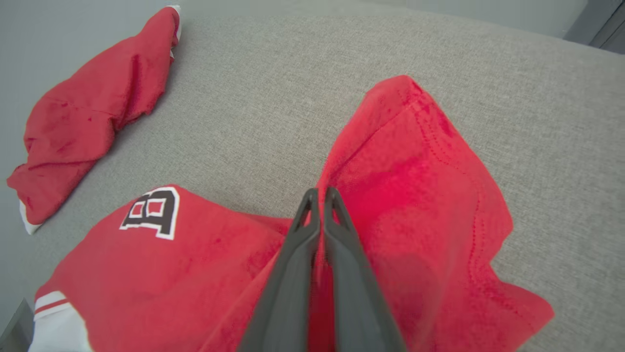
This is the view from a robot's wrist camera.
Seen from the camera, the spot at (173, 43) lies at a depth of 293 millimetres.
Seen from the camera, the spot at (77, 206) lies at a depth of 253 millimetres.
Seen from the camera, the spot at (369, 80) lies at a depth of 203 millimetres.
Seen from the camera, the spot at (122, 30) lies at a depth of 594 millimetres.
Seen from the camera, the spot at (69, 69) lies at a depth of 541 millimetres.
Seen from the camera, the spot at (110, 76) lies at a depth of 253 millimetres.
